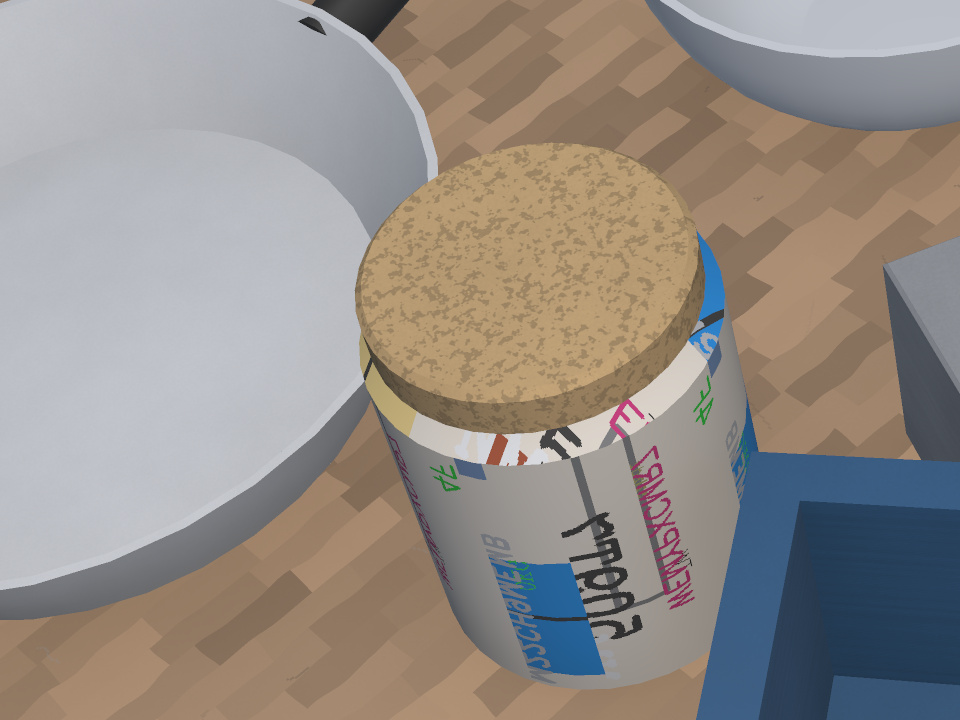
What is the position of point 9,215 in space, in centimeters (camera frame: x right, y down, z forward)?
(-15.0, -4.6, 80.2)

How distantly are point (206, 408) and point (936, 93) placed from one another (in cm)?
22.5

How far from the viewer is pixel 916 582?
1.928 feet

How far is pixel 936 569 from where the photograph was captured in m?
0.582

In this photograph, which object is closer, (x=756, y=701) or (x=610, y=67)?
(x=756, y=701)

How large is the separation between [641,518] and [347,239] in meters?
0.205

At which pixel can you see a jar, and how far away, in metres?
(561, 408), 0.559 metres

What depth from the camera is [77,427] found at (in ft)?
2.413

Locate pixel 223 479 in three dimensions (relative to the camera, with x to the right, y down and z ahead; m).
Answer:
(-0.072, 0.034, 0.710)

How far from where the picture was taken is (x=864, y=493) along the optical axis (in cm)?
57.1

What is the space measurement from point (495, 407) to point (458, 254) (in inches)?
1.81

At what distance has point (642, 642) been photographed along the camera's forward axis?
24.47 inches

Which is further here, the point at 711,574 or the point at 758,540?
the point at 711,574

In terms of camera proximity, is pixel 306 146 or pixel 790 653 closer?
pixel 790 653

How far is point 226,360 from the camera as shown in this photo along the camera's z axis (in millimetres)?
740

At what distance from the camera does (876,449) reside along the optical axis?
0.673 metres

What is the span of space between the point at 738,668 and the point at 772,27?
290 mm

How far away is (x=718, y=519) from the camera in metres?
0.608
